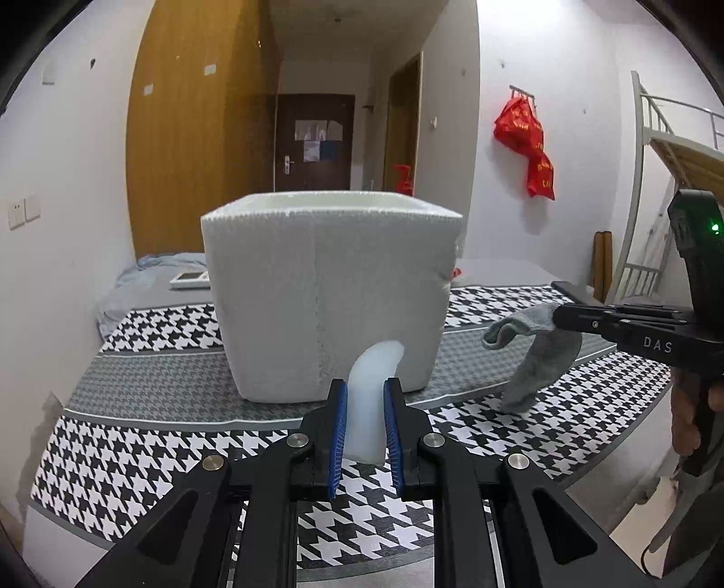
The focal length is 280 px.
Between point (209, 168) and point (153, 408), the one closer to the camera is point (153, 408).
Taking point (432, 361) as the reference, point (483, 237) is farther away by 1.198 metres.
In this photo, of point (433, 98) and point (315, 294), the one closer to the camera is point (315, 294).
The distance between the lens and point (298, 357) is 0.206 metres.
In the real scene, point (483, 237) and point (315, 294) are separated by 1.498 metres, point to point.
